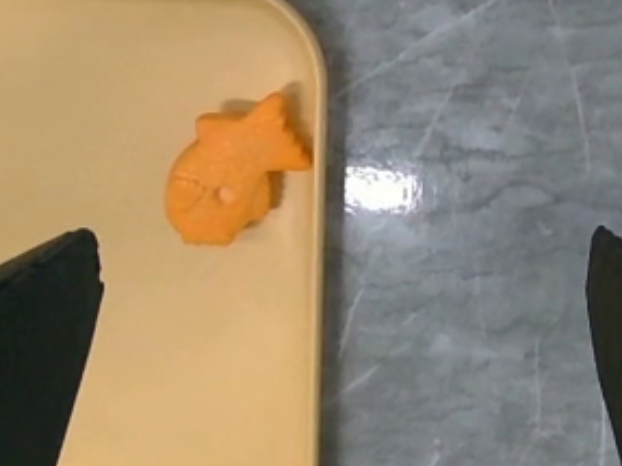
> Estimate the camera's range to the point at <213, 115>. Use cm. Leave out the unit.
29.7
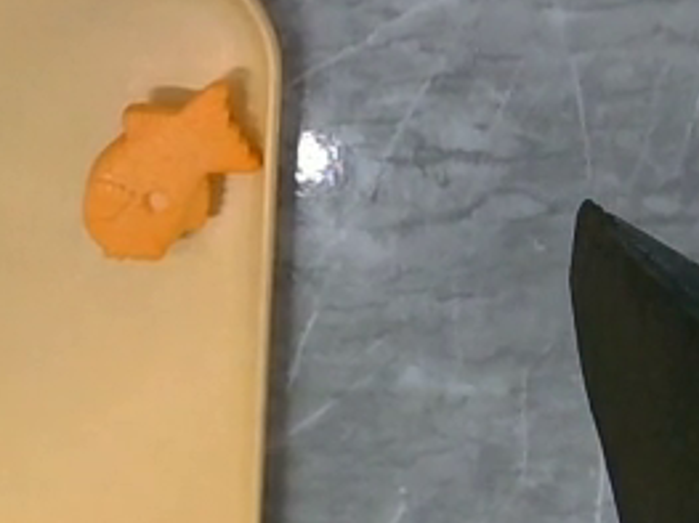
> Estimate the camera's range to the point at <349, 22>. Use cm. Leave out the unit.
29.2
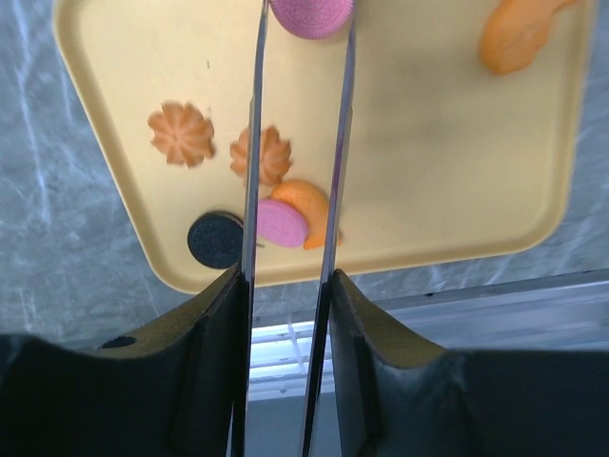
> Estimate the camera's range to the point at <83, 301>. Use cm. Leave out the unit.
32.5
